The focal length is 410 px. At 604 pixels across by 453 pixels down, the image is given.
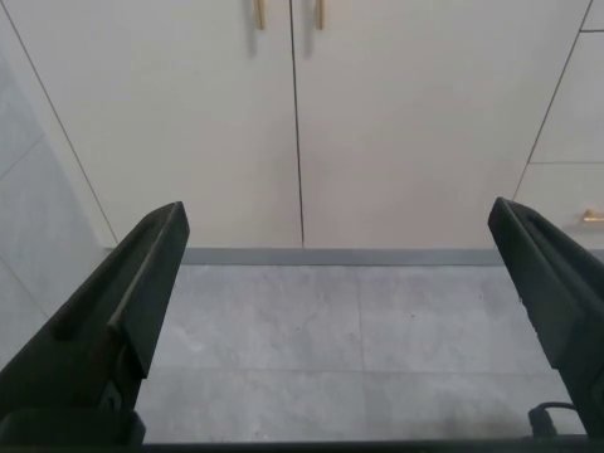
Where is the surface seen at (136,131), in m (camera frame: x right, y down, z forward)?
(-0.288, -0.166, 0.721)

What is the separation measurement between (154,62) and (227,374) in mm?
593

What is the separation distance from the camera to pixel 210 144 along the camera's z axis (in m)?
0.731

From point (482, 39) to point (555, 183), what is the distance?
33.6cm

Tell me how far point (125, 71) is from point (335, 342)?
0.643 m

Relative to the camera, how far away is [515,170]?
745mm

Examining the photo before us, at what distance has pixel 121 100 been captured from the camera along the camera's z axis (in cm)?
68.0

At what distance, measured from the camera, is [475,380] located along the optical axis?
0.796 m

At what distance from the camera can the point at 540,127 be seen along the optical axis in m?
0.682

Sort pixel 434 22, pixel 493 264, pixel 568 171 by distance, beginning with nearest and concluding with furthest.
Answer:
1. pixel 434 22
2. pixel 568 171
3. pixel 493 264

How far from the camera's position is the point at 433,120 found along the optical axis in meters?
0.680

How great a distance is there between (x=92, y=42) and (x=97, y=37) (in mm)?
12

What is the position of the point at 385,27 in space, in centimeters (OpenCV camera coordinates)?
(11.9, -28.3, 58.1)

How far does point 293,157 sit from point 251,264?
0.383 metres

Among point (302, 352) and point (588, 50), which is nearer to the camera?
point (588, 50)

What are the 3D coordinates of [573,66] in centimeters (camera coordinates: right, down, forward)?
(41.0, -24.2, 60.8)

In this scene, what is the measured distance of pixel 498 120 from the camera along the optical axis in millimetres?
676

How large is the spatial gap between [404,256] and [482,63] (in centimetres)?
50.3

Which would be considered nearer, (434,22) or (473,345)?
(434,22)

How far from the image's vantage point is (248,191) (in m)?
0.807

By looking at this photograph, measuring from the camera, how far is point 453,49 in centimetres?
59.9

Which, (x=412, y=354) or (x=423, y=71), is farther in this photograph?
(x=412, y=354)

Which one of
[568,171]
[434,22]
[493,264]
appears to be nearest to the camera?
[434,22]
